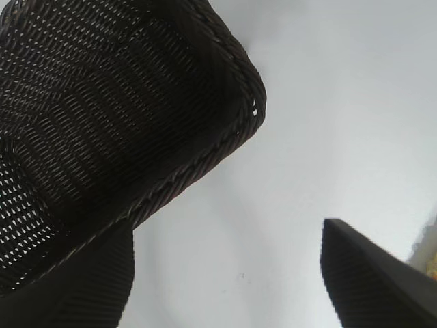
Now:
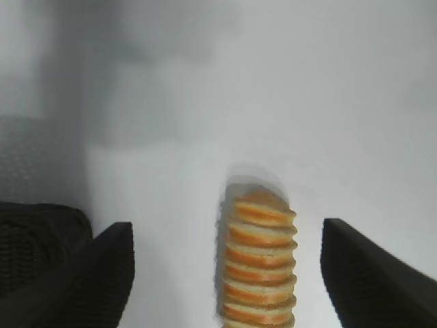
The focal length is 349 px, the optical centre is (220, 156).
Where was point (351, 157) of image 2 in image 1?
out of view
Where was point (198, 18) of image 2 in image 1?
out of view
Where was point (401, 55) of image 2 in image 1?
out of view
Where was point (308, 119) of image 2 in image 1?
out of view
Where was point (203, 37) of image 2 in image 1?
out of view
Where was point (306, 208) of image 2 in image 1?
out of view
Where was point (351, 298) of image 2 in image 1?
on the gripper
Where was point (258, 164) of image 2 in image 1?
out of view
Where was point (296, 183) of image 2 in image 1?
out of view
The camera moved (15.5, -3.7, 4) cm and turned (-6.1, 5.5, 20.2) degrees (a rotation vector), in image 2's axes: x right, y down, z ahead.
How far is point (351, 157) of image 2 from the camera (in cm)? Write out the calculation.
In image 1: out of view, so can't triangulate
Depth ≈ 28.8 cm
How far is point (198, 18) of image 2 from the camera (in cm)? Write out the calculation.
In image 1: out of view, so can't triangulate
Depth ≈ 28.3 cm
